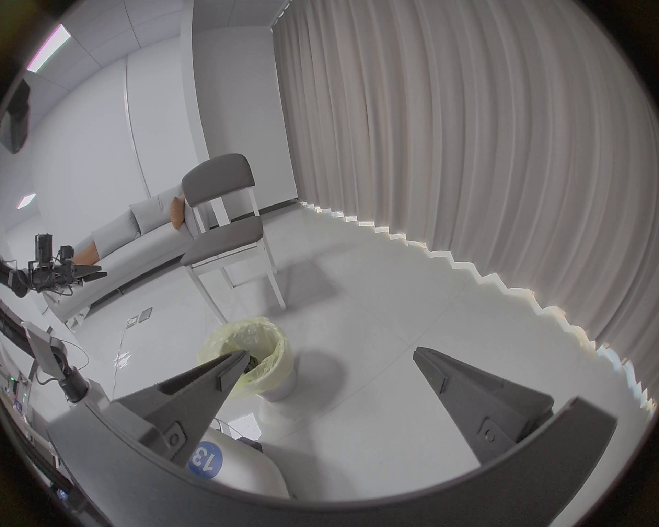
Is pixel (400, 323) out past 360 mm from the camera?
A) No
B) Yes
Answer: B)
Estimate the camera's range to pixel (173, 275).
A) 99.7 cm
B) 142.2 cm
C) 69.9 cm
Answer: B)
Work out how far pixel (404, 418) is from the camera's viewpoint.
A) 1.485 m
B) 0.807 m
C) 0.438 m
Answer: C)
